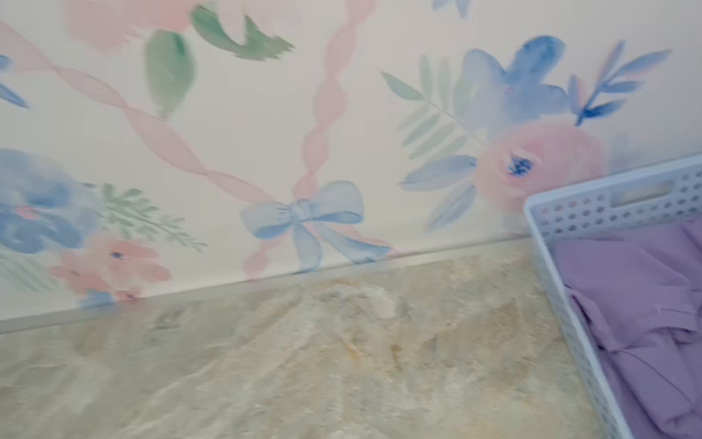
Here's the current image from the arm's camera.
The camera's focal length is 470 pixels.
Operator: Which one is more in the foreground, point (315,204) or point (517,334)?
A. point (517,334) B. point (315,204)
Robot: A
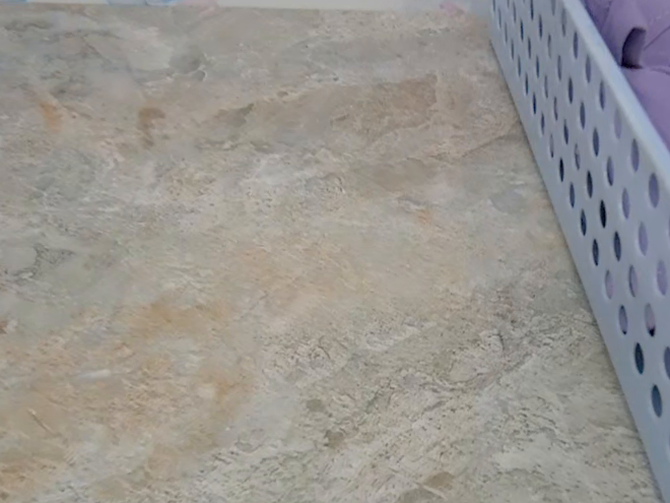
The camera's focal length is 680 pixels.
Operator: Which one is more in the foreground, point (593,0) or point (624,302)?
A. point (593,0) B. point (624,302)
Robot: B
